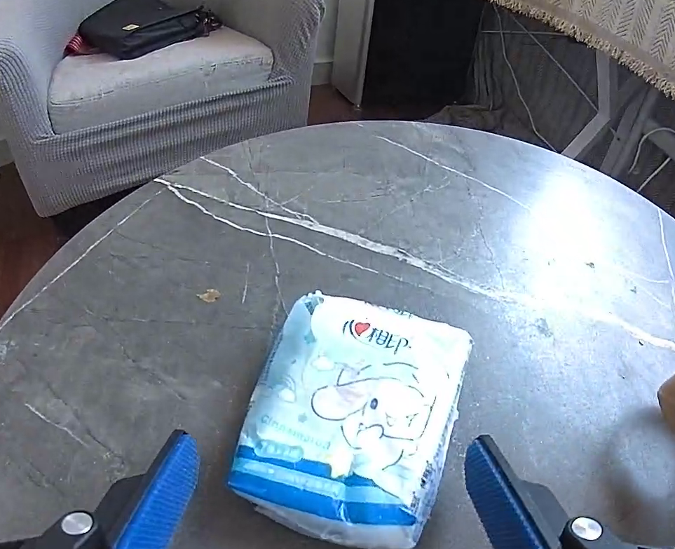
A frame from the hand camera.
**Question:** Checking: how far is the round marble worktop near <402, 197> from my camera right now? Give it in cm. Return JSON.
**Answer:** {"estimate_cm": 21.5}

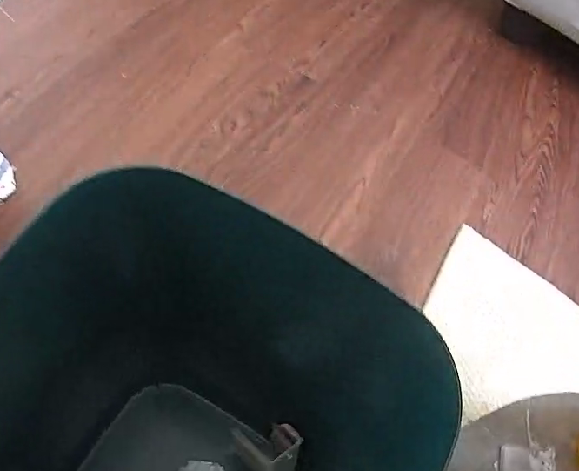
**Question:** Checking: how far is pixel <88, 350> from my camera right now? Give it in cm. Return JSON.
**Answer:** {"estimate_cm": 34.4}

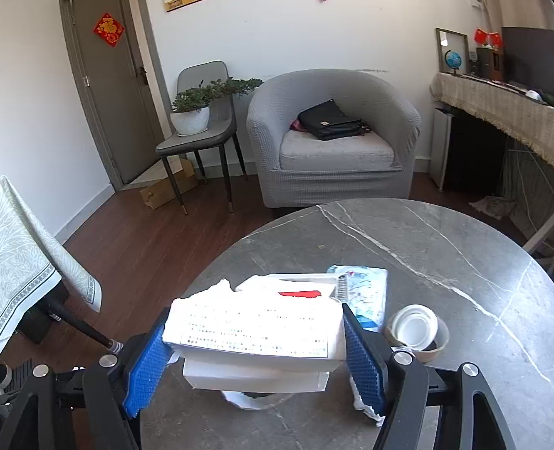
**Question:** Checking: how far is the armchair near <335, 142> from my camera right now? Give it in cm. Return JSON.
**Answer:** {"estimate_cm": 103.9}

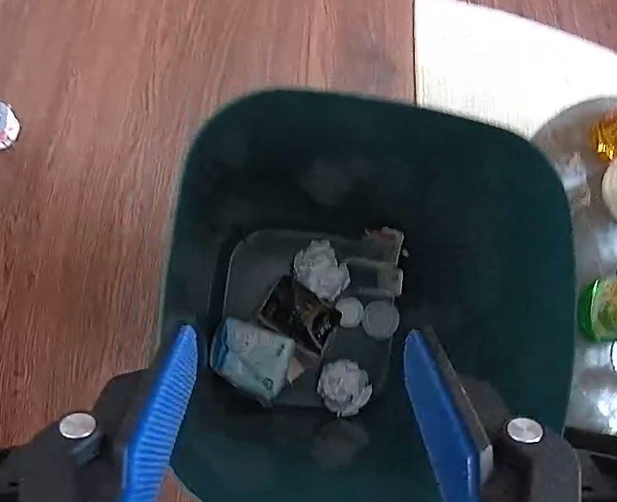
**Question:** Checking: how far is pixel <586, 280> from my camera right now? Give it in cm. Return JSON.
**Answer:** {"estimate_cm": 41.3}

